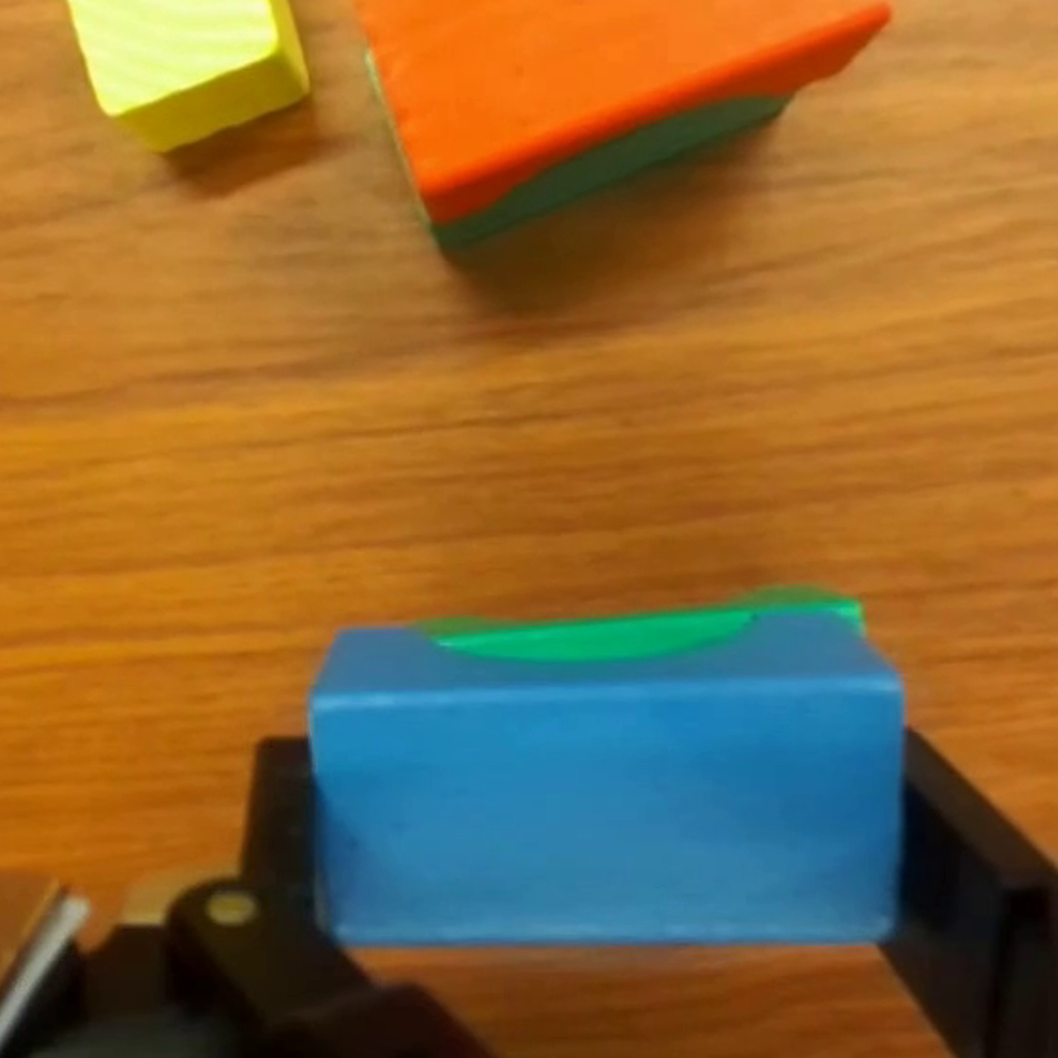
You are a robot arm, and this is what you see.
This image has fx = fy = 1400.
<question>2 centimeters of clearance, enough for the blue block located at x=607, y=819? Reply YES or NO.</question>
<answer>NO</answer>
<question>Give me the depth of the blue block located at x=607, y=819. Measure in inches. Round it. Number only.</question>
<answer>6</answer>
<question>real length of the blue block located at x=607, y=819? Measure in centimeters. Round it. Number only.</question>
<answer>6</answer>
